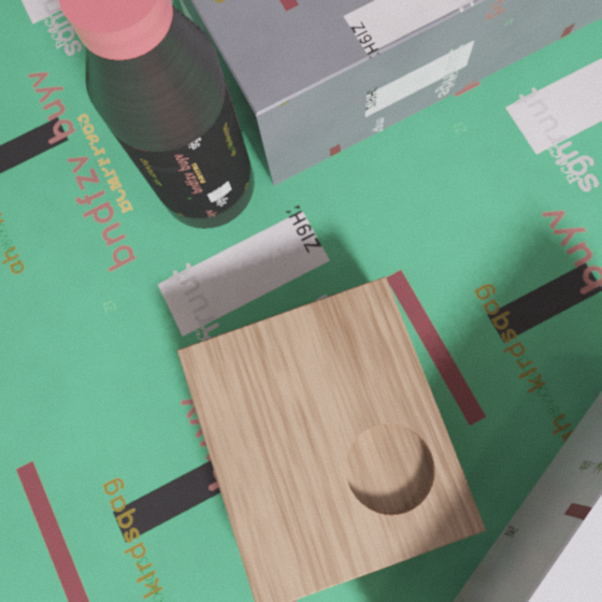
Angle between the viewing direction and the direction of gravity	13 degrees
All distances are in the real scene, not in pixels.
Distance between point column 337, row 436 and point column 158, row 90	5.6 inches
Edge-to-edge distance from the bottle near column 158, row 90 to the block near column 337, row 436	2.3 inches
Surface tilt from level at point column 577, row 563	0 degrees
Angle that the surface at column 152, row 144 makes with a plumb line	0 degrees
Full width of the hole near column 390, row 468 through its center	1.3 inches
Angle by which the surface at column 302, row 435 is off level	0 degrees
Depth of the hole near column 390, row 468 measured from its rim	0.3 inches
